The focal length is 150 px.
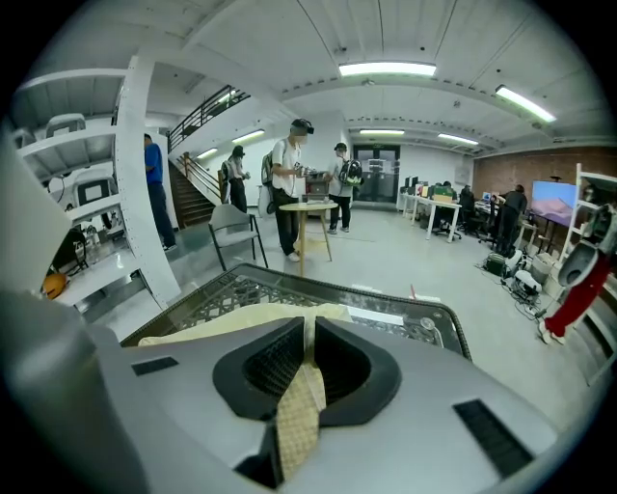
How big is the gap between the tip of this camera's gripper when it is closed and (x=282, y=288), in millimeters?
275

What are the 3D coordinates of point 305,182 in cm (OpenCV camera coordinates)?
(-12.7, -172.8, 371.5)

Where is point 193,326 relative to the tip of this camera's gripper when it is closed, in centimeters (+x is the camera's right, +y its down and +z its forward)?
(-24.9, 12.1, 14.0)

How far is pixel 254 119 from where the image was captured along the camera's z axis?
308.3cm

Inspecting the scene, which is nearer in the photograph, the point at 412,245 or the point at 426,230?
the point at 412,245

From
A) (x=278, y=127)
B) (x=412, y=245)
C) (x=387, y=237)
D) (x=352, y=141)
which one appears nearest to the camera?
(x=412, y=245)

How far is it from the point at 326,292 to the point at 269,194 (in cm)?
160.8

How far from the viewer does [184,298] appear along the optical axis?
0.999 ft

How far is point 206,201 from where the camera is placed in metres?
3.736

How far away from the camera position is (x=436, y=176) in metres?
4.119

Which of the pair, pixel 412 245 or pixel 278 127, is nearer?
pixel 412 245

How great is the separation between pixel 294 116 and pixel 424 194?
11.573 feet

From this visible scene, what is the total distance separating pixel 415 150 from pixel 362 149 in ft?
6.638

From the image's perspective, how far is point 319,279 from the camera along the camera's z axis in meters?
1.503

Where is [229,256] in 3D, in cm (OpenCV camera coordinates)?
(-118.7, 12.9, 201.2)

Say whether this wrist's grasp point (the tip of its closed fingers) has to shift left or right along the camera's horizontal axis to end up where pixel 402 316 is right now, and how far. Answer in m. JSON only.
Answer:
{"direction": "right", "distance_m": 0.199}

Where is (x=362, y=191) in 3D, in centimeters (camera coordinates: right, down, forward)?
(215.7, -231.8, 565.0)

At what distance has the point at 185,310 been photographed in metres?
0.280

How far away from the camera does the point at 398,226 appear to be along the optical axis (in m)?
3.257

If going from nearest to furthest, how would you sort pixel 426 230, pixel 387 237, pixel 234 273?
1. pixel 234 273
2. pixel 387 237
3. pixel 426 230

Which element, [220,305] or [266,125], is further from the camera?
[266,125]

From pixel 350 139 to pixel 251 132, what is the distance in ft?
10.582

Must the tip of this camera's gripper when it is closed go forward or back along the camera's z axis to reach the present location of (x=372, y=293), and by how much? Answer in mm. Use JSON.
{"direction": "forward", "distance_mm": 219}

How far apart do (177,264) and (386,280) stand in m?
2.338

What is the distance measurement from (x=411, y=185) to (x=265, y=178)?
458.8 cm

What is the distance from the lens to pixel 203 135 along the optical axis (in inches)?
134.38

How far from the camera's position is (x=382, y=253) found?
201.4 cm
